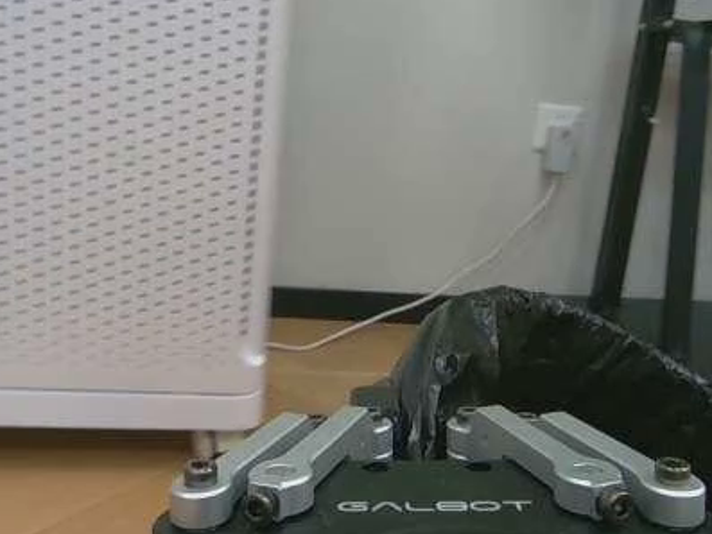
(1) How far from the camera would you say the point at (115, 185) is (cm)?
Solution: Maybe 71.3 cm.
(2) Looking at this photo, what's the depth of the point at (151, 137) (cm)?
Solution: 70.5 cm or so.
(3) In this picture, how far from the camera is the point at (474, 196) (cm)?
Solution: It's 131.6 cm away.
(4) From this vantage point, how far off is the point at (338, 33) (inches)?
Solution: About 47.4 in from the camera.
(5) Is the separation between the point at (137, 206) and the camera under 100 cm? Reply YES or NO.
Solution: YES
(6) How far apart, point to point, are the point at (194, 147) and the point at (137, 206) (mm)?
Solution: I'd say 84 mm.
